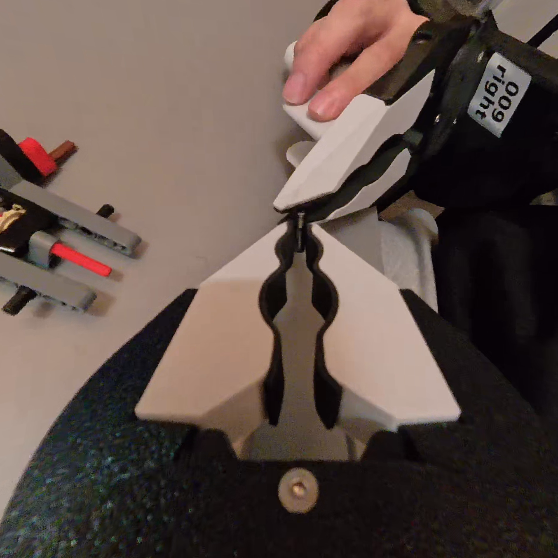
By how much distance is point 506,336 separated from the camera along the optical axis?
228mm

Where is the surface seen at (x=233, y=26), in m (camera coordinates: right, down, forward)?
(-0.033, -0.189, 0.240)

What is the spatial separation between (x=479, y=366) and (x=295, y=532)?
0.169 ft

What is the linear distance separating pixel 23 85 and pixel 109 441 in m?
0.18

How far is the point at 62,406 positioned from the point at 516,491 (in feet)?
0.47

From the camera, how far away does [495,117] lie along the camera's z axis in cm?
19.1

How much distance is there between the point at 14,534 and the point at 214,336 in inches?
1.74

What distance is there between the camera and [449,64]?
157mm

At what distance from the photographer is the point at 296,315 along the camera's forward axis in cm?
18.6

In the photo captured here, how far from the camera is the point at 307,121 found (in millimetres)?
158

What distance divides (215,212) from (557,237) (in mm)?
257

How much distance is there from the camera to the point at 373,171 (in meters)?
0.18

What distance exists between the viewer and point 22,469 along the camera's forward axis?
123 mm

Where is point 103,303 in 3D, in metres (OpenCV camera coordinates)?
(-0.075, 0.010, 0.149)

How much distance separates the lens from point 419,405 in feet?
0.21

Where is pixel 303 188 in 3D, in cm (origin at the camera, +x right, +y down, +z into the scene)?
(1.1, -4.0, 14.1)

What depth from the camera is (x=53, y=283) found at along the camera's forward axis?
12.7cm

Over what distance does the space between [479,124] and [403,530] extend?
0.785 feet
